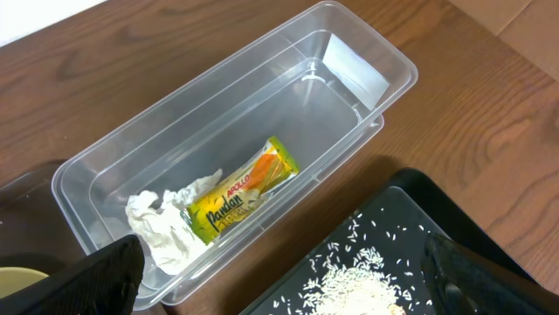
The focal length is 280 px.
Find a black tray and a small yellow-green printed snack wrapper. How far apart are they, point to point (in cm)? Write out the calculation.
Black tray: pixel (410, 205), depth ≈ 32.5 cm
Small yellow-green printed snack wrapper: pixel (236, 198), depth ≈ 30.4 cm
Offset across the image ≈ 19.8 cm
Depth offset = 32.5 - 30.4 = 2.1 cm
Total distance = sqrt(offset across the image^2 + depth offset^2) = sqrt(19.8^2 + 2.1^2) = 19.9 cm
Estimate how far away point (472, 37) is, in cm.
43.8
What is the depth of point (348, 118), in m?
0.368
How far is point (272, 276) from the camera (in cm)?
29.4
